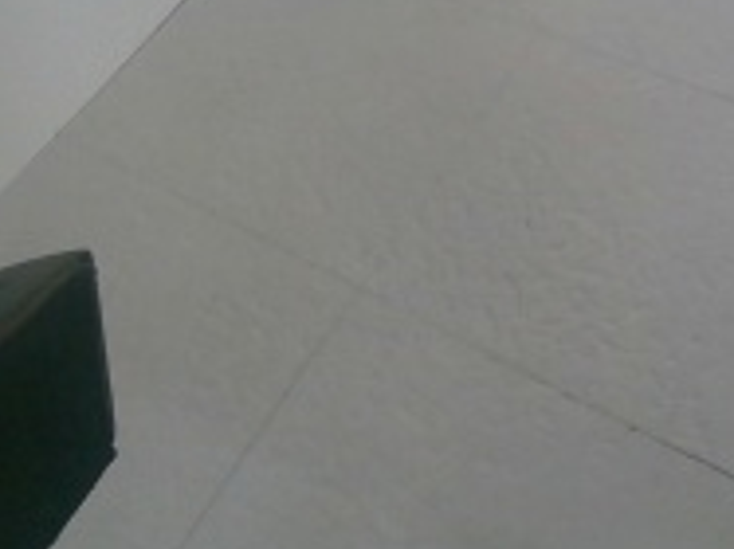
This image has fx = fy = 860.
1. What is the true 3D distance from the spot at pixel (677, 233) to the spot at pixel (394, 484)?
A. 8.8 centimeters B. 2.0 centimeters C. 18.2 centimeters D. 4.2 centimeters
A.
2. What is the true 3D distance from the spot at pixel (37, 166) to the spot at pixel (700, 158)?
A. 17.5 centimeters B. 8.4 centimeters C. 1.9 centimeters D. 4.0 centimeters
A.
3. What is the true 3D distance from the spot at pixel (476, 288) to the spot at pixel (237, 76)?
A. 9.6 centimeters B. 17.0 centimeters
A.
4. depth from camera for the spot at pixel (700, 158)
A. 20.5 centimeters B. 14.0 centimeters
A.
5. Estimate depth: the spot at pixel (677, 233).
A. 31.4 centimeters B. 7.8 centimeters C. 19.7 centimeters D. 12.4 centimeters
C.
